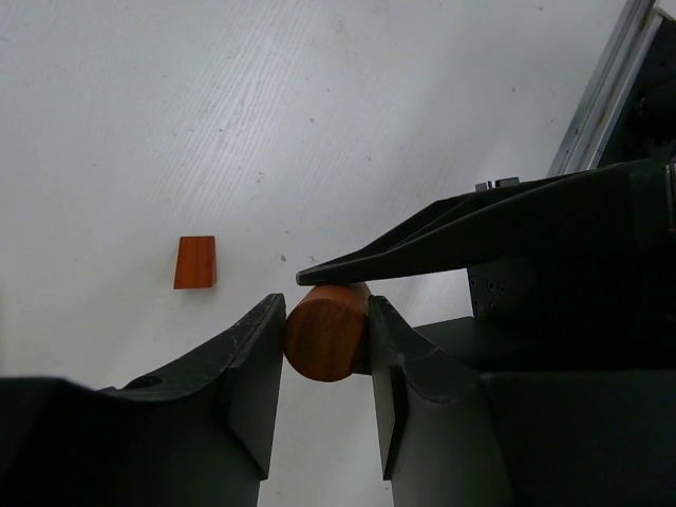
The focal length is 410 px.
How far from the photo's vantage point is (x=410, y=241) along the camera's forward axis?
143 millimetres

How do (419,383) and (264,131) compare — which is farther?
(264,131)

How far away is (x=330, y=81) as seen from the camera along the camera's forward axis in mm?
380

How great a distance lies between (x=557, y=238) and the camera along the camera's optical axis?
4.44 inches

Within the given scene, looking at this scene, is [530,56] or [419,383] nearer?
[419,383]

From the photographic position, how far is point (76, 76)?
338 mm

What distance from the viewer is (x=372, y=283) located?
39.5cm

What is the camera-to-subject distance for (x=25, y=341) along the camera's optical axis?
0.338 m

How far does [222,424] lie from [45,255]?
34.8 cm

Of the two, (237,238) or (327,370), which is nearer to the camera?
(327,370)

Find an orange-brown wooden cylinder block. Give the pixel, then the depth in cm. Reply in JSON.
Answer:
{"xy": [325, 336], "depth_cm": 13.5}

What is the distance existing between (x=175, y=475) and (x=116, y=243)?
337mm

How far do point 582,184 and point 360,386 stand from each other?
12.84 inches

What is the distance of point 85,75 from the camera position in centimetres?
33.9

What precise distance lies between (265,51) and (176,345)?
27.3cm

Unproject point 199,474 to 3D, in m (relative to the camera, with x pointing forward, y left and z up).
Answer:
(0.066, 0.023, -0.035)

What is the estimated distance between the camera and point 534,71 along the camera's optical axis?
420mm

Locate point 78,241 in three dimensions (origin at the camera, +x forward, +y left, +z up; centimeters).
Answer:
(34.3, 22.0, 1.5)

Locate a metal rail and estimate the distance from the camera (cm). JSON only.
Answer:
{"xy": [607, 90], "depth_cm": 43.4}
